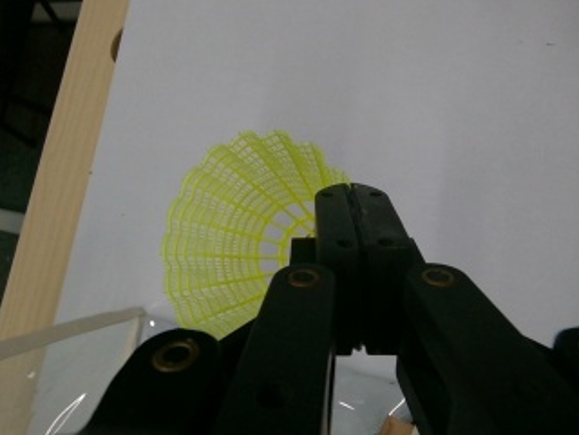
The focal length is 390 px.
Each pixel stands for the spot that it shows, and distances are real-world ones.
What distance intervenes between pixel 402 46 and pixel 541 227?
0.17m

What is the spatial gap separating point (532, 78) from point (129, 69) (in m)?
0.35

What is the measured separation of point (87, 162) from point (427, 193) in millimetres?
340

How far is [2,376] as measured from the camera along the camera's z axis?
0.38 metres

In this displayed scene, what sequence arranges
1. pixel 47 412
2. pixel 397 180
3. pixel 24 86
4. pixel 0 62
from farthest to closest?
pixel 24 86 > pixel 0 62 > pixel 47 412 > pixel 397 180

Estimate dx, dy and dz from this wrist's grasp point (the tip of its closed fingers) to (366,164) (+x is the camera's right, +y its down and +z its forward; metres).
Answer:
(0.038, -0.042, 0.178)

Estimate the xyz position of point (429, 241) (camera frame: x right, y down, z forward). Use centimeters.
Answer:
(9.6, 1.7, 26.2)

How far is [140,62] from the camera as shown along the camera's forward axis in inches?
15.23

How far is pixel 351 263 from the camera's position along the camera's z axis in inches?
3.38

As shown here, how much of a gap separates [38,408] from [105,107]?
0.906ft

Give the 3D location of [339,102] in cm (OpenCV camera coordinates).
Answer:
(3.9, -9.0, 30.5)

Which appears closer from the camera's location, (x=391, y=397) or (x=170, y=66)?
(x=391, y=397)

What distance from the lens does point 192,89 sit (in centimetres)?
35.9

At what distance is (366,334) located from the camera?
0.279 feet

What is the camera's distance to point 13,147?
56.09 inches

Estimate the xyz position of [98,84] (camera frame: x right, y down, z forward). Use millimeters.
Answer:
(-202, -142, 435)

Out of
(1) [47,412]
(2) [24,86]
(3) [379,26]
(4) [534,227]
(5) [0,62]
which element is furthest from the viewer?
(2) [24,86]

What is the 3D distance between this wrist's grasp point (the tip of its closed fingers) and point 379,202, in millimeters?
12

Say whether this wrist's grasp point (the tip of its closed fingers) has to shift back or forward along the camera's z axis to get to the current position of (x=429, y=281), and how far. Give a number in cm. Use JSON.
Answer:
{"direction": "back", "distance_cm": 3.7}

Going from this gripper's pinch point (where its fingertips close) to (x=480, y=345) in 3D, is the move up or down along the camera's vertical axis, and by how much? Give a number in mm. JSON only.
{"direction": "down", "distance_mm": 17}

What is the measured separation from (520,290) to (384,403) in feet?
0.37

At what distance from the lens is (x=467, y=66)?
0.897 ft

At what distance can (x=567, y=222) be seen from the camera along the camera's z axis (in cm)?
23.3

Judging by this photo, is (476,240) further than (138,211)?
No

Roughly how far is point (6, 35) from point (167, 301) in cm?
89.6

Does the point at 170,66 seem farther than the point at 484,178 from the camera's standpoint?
Yes

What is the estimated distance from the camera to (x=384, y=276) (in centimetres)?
8.3
